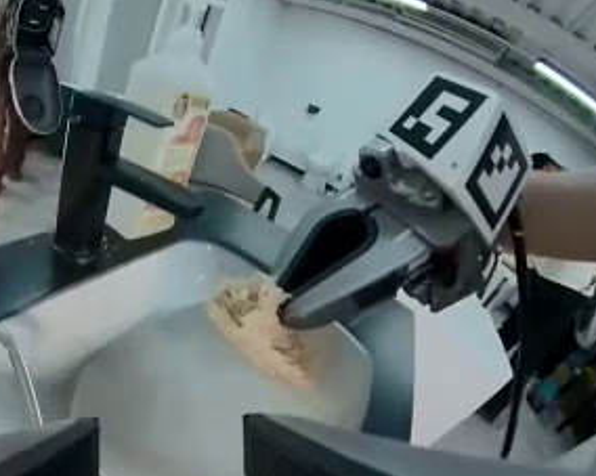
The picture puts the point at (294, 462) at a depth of 8.8 centimetres.
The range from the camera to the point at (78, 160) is 24.0 centimetres.
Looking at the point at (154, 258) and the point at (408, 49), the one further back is the point at (408, 49).
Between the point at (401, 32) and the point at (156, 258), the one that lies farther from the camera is the point at (401, 32).
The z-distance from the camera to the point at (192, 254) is 45.3 centimetres.
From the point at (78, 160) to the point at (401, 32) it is 469.6 centimetres.
